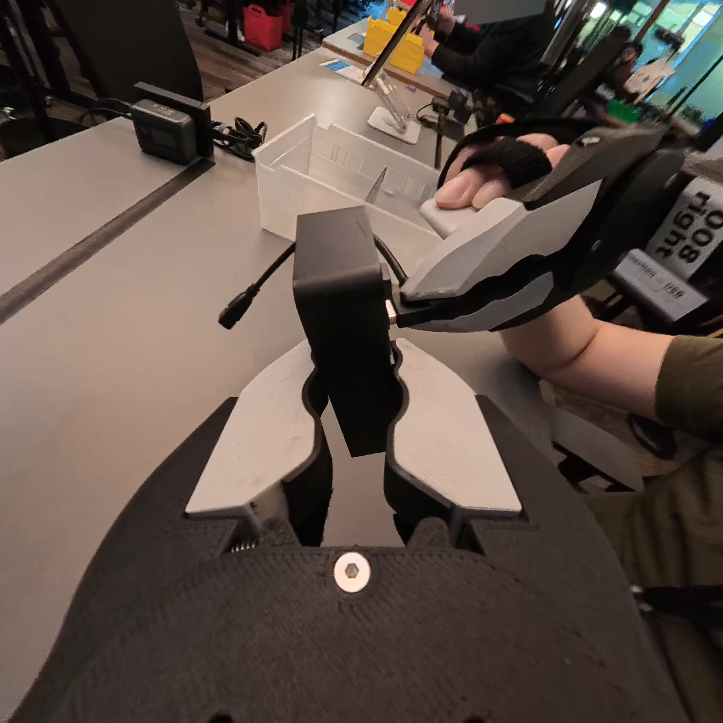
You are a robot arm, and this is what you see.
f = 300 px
How far from the camera would you say the surface at (13, 706) is in centimeters? Answer: Around 16.1 cm.
am i right that the surface at (49, 445) is further from camera than the surface at (11, 696) Answer: yes
Depth to the surface at (64, 269), please. Give it in centimeters. Answer: Depth: 32.1 cm.
The surface at (11, 696) is how far from the surface at (64, 269) in centimeters? Answer: That's roughly 34.3 cm.
Camera-to-surface at (314, 276) range in centimeters? Answer: Its depth is about 7.9 cm.
